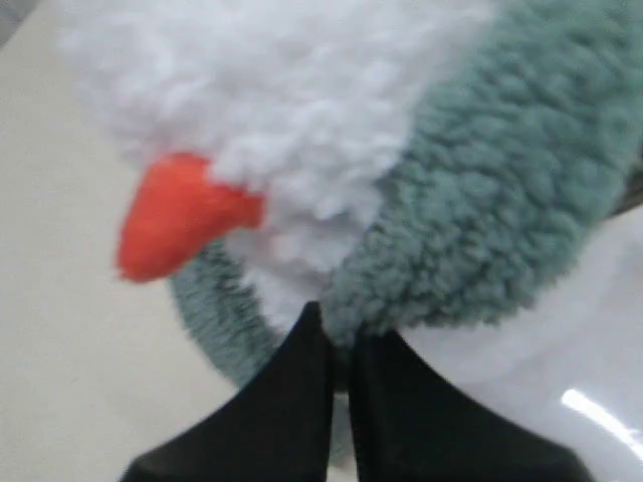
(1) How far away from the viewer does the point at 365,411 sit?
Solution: roughly 0.082 m
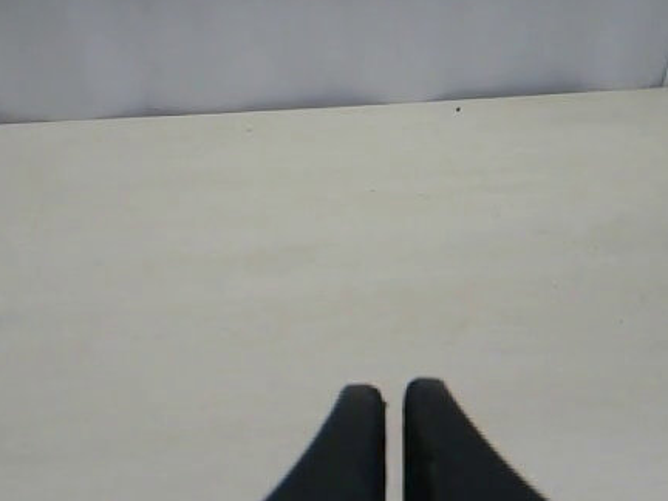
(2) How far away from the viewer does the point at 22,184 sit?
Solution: roughly 0.592 m
